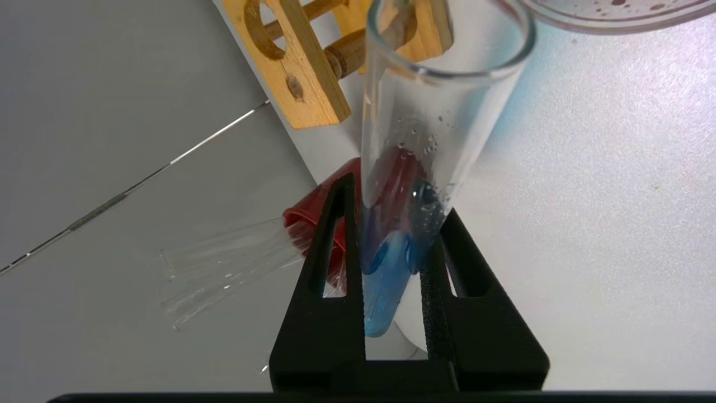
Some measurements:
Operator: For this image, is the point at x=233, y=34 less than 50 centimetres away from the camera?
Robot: yes
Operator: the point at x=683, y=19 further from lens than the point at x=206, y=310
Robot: no
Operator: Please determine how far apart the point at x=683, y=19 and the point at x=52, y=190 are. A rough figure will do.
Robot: around 37 centimetres
